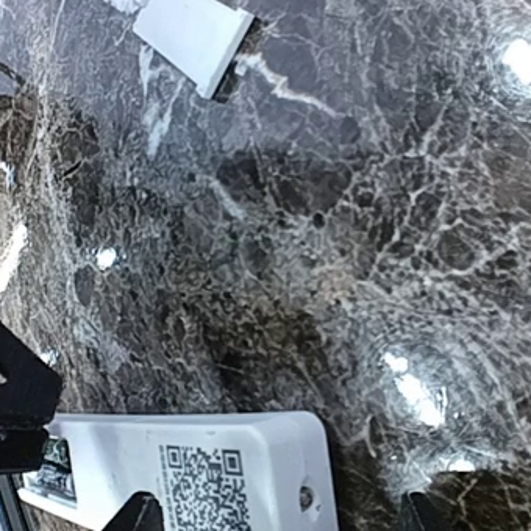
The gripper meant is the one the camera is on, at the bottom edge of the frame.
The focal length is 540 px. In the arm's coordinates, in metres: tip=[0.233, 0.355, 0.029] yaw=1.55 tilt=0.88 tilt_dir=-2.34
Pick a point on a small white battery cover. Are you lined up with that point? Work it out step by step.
Small white battery cover: pixel (197, 33)
Where the gripper would land if lowered vertically: (288, 516)
Error right in the picture ≈ -0.048 m
Error up in the picture ≈ 0.121 m
Picture right, in the arm's axes = (cos(yaw), sin(yaw)) = (cos(1.55), sin(1.55)) = (0.021, 1.000)
Picture up, in the arm's axes = (-sin(yaw), cos(yaw)) = (-1.000, 0.021)
Move = error right * picture right + error up * picture up = -0.048 * (0.021, 1.000) + 0.121 * (-1.000, 0.021) = (-0.122, -0.045) m
Target = tip + move = (0.233, 0.355) + (-0.122, -0.045) = (0.111, 0.310) m
Distance to move = sqrt((-0.122)^2 + (-0.045)^2) = 0.130 m
Lined up (within 0.02 m)? 0.130 >= 0.02, so no
